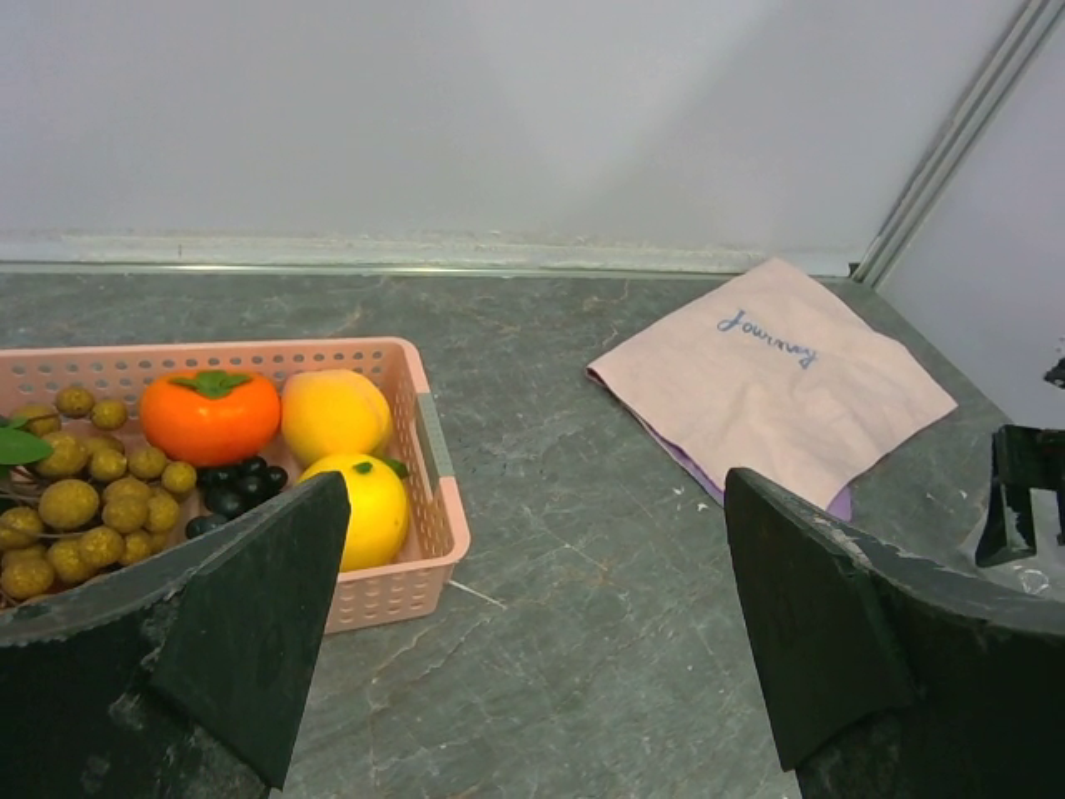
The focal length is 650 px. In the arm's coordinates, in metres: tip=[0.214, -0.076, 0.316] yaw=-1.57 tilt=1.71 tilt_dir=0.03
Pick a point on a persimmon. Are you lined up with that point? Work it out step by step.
Persimmon: pixel (212, 416)
Going straight down, the gripper lands: below the picture
Offset right in the picture ≈ -0.170 m
Offset up in the picture ≈ 0.209 m
Picture right, in the arm's axes = (cos(yaw), sin(yaw)) = (cos(-1.57), sin(-1.57)) = (0.001, -1.000)
Picture up, in the arm's axes = (-sin(yaw), cos(yaw)) = (1.000, 0.001)
Move = offset right × picture right + offset up × picture up = -0.170 × (0.001, -1.000) + 0.209 × (1.000, 0.001) = (0.209, 0.170) m
New position = tip + move = (0.214, -0.076) + (0.209, 0.170) = (0.423, 0.094) m
Distance to move = √(0.209² + 0.170²) = 0.269 m
Lined up (within 0.02 m)? 0.269 ≥ 0.02, so no
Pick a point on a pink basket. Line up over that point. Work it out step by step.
Pink basket: pixel (405, 590)
Going straight down, the gripper lands: below the picture
Offset right in the picture ≈ -0.028 m
Offset up in the picture ≈ 0.121 m
Picture right, in the arm's axes = (cos(yaw), sin(yaw)) = (cos(-1.57), sin(-1.57)) = (0.001, -1.000)
Picture up, in the arm's axes = (-sin(yaw), cos(yaw)) = (1.000, 0.001)
Move = offset right × picture right + offset up × picture up = -0.028 × (0.001, -1.000) + 0.121 × (1.000, 0.001) = (0.121, 0.028) m
New position = tip + move = (0.214, -0.076) + (0.121, 0.028) = (0.335, -0.048) m
Distance to move = √(0.121² + 0.028²) = 0.124 m
Lined up before the move (within 0.02 m)? 0.124 ≥ 0.02, so no
